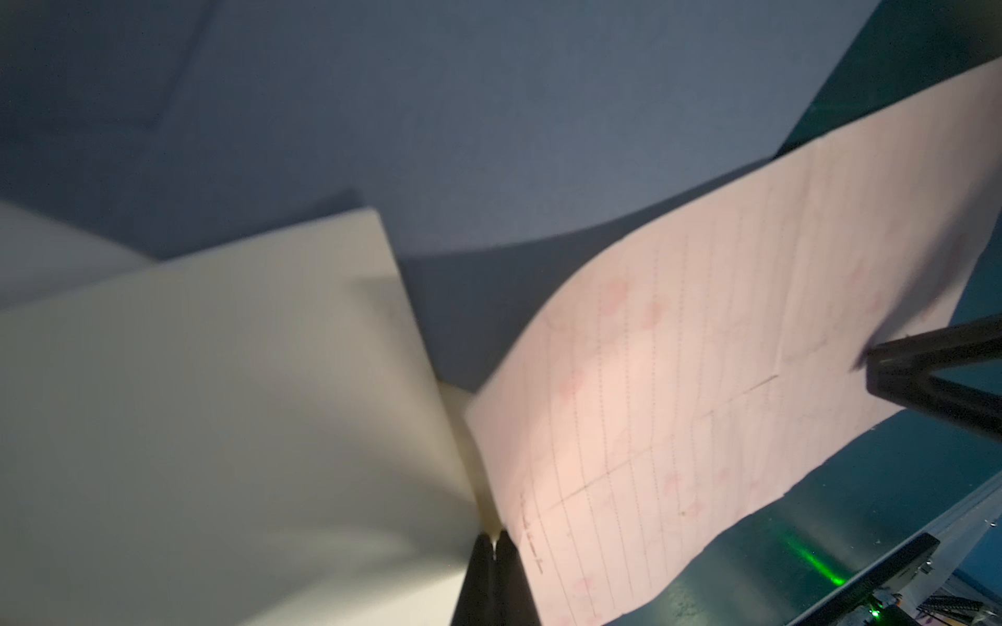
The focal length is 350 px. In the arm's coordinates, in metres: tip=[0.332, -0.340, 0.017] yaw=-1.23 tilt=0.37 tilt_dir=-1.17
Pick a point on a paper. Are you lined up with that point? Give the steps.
Paper: at (676, 387)
Spot straight below the gripper: (493, 533)
Gap right in the picture ≈ 0.056 m
Gap up in the picture ≈ 0.031 m
Picture right, in the arm's axes = (cos(yaw), sin(yaw)) = (cos(-1.23), sin(-1.23)) = (0.334, -0.942)
Picture up, in the arm's axes = (-sin(yaw), cos(yaw)) = (0.942, 0.334)
Move = gap right × picture right + gap up × picture up = 0.056 × (0.334, -0.942) + 0.031 × (0.942, 0.334) = (0.048, -0.042) m
New position = tip + move = (0.332, -0.340) + (0.048, -0.042) = (0.380, -0.382) m
Length of the move = √(0.048² + (-0.042)²) = 0.064 m
Lined up (within 0.02 m)? 0.064 ≥ 0.02, so no
